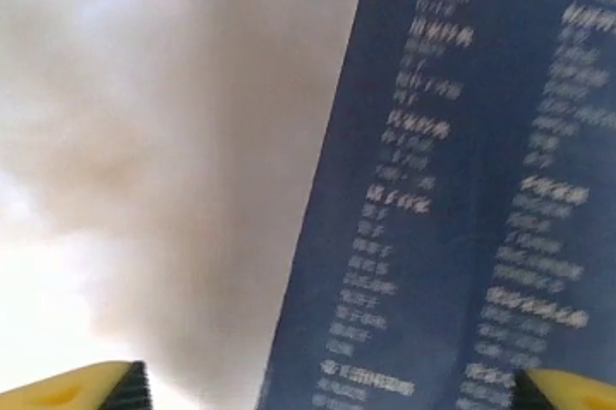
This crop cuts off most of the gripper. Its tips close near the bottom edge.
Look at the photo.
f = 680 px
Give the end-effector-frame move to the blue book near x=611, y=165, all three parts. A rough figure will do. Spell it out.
Five centimetres right, two centimetres up, three centimetres forward.
